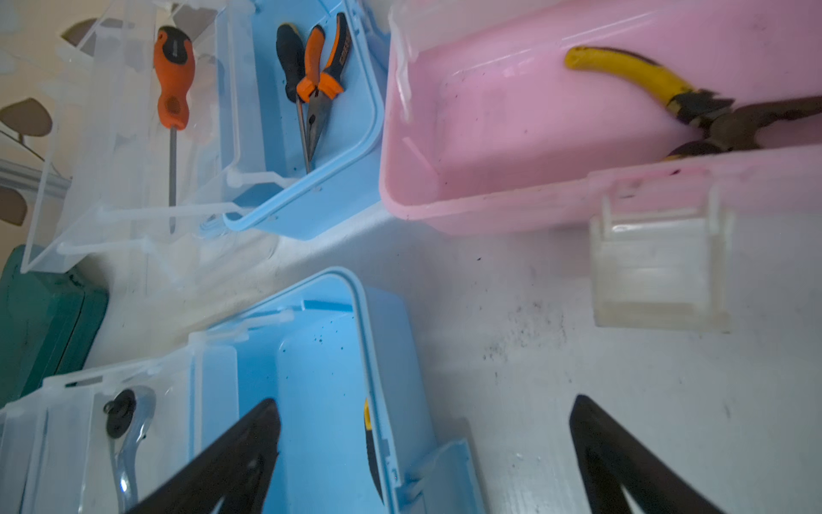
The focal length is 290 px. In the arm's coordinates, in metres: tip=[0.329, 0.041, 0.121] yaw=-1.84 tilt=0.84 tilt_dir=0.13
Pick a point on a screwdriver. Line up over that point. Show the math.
Screwdriver: pixel (289, 41)
Where the gripper would land: (480, 383)
Offset right in the picture ≈ -0.176 m
Offset up in the picture ≈ 0.314 m
Picture right, in the arm's axes = (cos(yaw), sin(yaw)) = (cos(-1.84), sin(-1.84)) = (-0.266, -0.964)
Picture up, in the arm's axes = (-sin(yaw), cos(yaw)) = (0.964, -0.266)
Move = offset right · picture right + offset up · picture up = -0.176 · (-0.266, -0.964) + 0.314 · (0.964, -0.266) = (0.350, 0.086) m
New position = tip + move = (0.329, 0.041) + (0.350, 0.086) = (0.679, 0.127) m
Length of the move = √(0.350² + 0.086²) = 0.360 m
Lined up before the move (within 0.02 m)? 0.360 ≥ 0.02, so no
